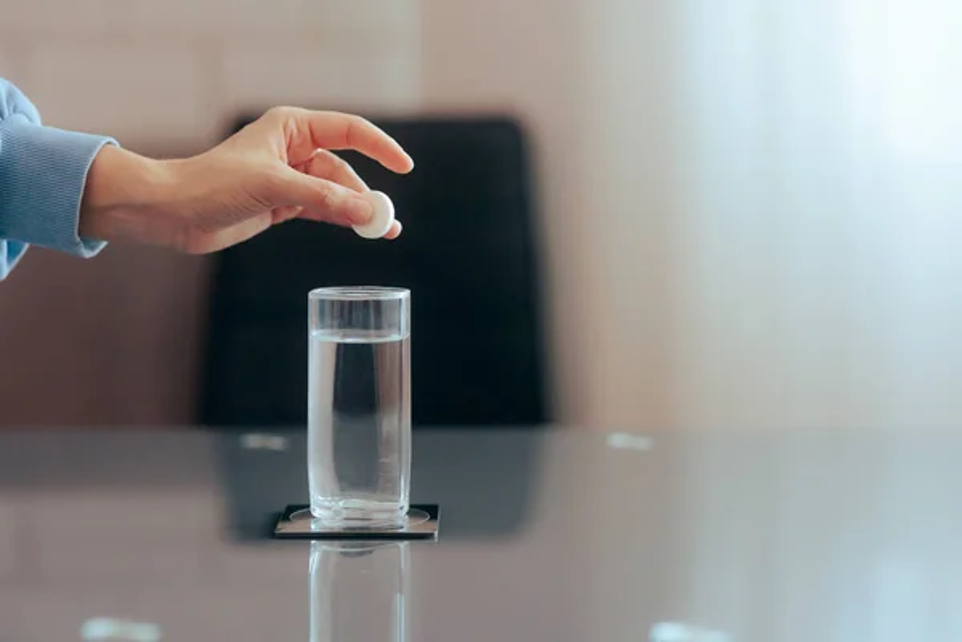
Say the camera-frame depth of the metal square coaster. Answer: 116.3 cm.
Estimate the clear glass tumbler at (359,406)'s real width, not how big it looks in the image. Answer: 5.8 cm.
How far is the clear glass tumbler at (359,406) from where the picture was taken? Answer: 115.8 cm.
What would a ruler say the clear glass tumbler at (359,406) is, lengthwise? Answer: 13.9 cm.
